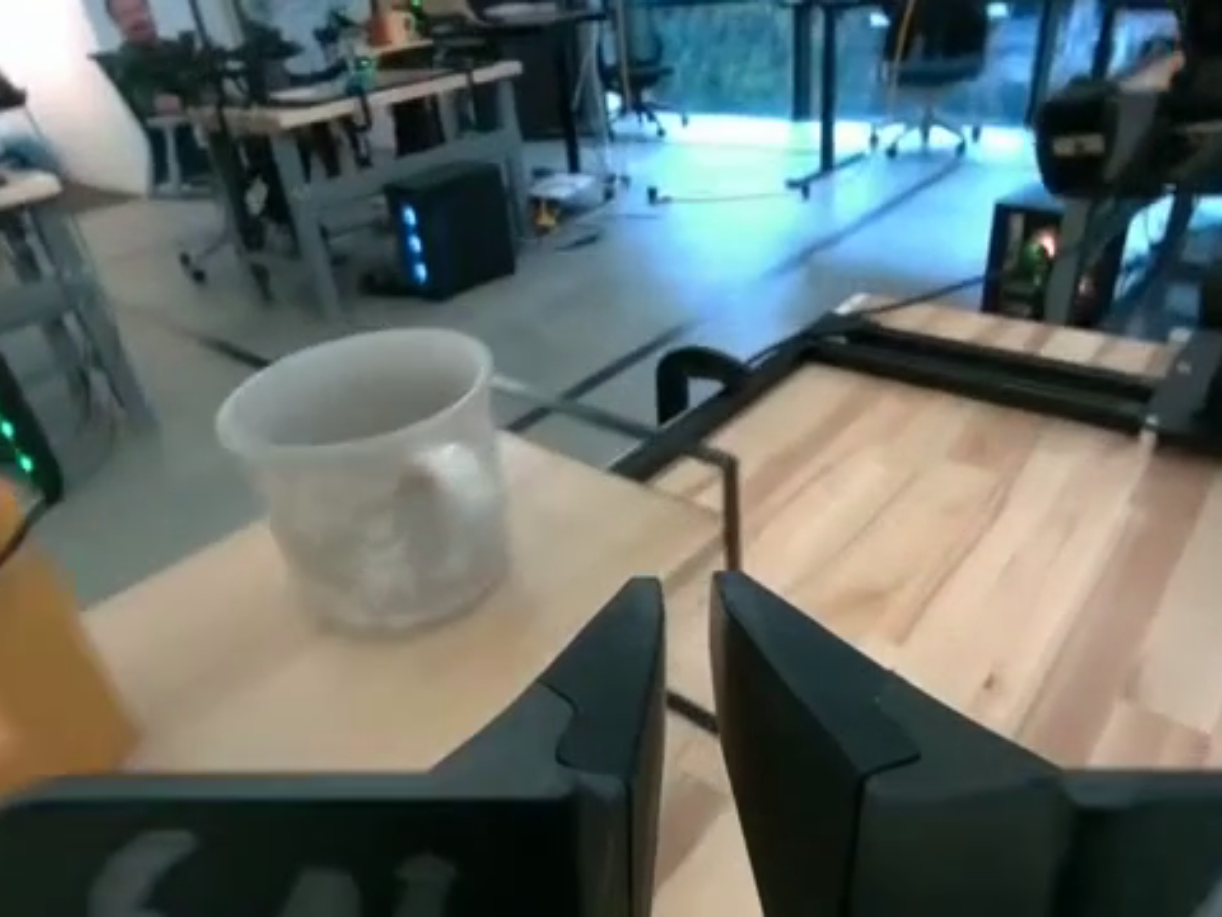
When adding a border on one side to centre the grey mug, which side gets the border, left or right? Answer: Left
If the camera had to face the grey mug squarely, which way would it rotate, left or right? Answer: Left
